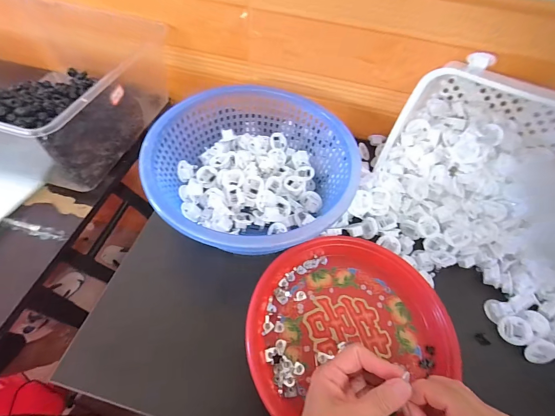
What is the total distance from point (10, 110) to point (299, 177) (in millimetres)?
449

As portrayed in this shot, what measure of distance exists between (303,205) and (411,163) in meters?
0.173

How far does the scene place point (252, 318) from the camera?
0.333 meters

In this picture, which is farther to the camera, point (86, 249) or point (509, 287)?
point (86, 249)

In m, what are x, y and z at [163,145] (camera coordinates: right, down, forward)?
(-0.157, -0.086, 0.395)

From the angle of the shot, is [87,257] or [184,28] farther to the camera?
[87,257]

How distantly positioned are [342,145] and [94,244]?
51.2 centimetres

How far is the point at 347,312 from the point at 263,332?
0.110m

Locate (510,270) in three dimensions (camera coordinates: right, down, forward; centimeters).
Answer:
(32.8, 8.7, 40.2)

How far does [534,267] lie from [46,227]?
0.691 m

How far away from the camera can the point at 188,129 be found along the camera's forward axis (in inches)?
17.31

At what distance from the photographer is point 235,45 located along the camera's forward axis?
490 millimetres

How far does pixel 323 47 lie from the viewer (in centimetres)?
47.0

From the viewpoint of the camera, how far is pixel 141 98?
1.838 feet

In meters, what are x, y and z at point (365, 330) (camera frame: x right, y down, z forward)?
(0.109, 0.151, 0.355)

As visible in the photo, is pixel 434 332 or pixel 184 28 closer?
pixel 434 332

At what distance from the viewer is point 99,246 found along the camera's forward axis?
1.901 feet

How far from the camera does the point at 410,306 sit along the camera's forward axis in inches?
15.11

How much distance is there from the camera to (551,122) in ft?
1.366

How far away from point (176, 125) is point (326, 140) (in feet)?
0.738

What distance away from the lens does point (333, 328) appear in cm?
35.4

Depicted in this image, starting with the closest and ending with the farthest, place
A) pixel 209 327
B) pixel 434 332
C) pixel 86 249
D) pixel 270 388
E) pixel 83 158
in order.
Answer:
pixel 270 388 < pixel 434 332 < pixel 209 327 < pixel 83 158 < pixel 86 249

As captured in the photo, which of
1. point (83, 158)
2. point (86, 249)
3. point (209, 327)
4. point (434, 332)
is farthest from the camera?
point (86, 249)
